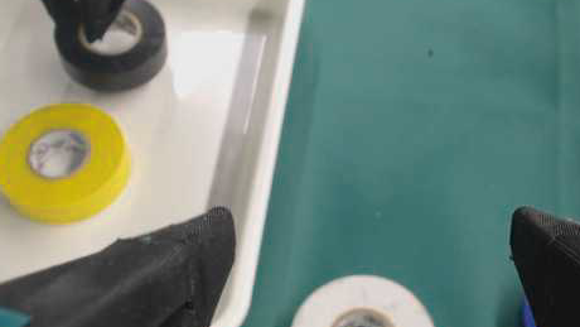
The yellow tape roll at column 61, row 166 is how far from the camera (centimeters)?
47.4 centimeters

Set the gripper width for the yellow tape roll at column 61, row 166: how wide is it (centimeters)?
7.3 centimeters

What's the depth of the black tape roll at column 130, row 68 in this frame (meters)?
0.493 meters

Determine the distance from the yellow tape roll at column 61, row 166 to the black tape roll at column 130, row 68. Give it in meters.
0.073 meters

